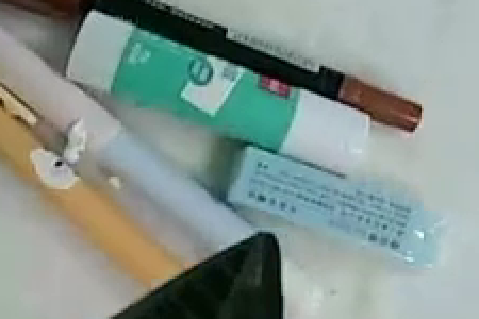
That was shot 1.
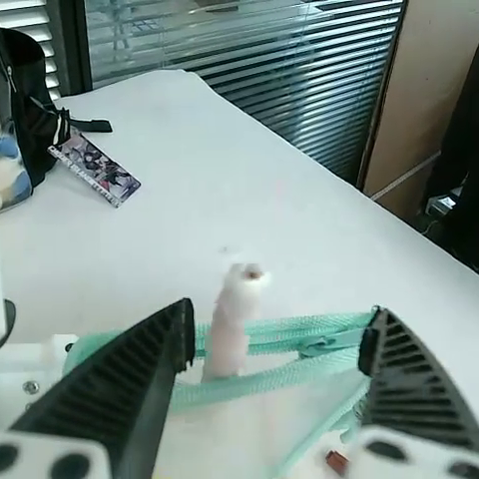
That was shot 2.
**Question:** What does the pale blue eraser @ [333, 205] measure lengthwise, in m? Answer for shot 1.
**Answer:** 0.064

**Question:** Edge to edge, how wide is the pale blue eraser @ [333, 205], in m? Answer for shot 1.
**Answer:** 0.016

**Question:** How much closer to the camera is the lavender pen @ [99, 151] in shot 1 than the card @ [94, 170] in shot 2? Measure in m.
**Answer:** 0.270

